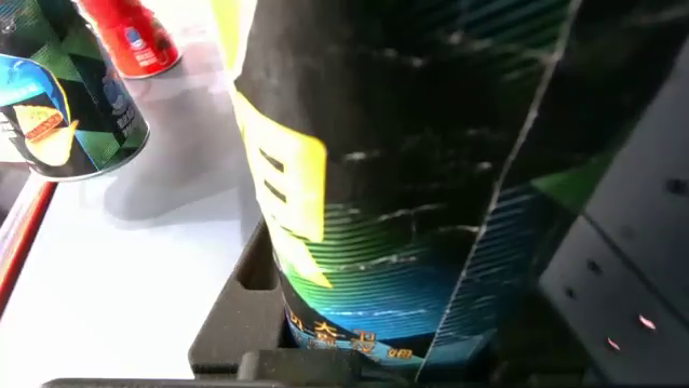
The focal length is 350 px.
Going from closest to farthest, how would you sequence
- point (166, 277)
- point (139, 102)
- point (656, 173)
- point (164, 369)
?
point (656, 173)
point (164, 369)
point (166, 277)
point (139, 102)

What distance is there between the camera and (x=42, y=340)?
0.631 ft

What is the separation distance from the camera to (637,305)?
0.482ft

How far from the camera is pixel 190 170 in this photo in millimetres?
279

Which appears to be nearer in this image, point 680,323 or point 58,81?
point 680,323

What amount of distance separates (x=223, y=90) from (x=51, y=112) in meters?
0.186

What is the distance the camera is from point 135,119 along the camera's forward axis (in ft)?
0.760

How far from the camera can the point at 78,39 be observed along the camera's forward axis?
0.188m

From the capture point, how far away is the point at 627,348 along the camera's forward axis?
15.5 centimetres

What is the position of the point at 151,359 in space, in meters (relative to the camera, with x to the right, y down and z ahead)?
(-0.101, 0.087, 0.183)

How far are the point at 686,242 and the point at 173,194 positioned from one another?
0.285 metres

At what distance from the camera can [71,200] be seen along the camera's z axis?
0.860 feet

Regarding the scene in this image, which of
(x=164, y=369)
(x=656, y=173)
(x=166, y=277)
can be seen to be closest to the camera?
(x=656, y=173)

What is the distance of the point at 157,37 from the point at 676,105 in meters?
0.418

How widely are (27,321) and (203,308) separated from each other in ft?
0.329

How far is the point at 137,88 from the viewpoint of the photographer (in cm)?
37.3

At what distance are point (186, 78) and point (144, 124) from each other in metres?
0.164

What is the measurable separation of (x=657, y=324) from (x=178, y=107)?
0.376 m

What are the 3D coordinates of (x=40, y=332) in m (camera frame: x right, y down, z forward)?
(-0.170, 0.078, 0.195)

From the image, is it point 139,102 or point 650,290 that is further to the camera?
point 139,102

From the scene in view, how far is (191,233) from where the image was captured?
0.237 m

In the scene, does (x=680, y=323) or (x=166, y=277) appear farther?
(x=166, y=277)

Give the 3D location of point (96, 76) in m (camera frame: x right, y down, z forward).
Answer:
(-0.143, -0.068, 0.201)
